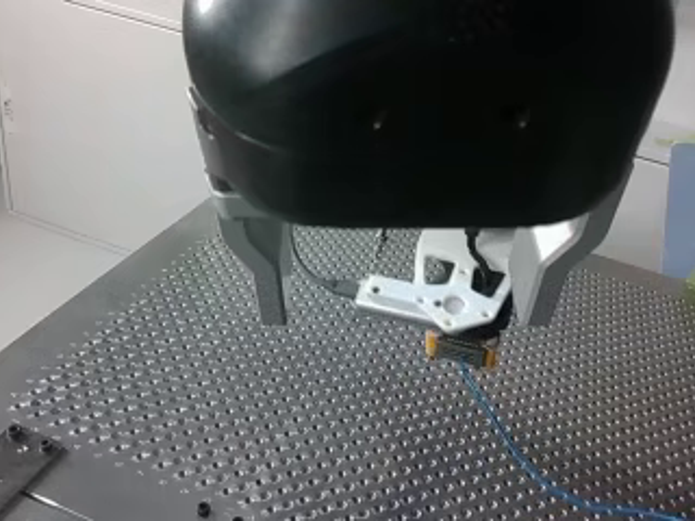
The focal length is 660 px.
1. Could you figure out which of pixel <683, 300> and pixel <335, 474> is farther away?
Pixel <683, 300>.
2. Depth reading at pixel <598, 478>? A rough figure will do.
~62 cm.
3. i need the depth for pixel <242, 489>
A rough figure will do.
~54 cm.
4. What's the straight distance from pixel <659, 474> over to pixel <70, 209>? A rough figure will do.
~195 cm.
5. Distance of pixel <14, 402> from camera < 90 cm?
Yes.
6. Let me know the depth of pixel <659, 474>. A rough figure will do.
~64 cm.
